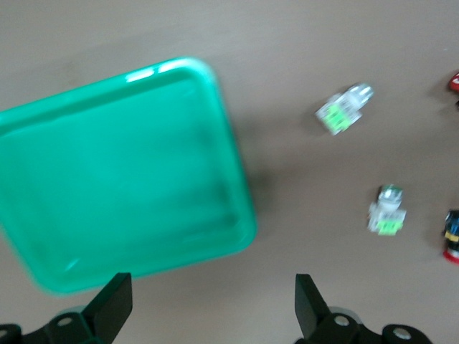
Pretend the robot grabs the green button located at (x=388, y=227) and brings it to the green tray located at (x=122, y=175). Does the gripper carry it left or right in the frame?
left
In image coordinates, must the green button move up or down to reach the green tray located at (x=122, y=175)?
up
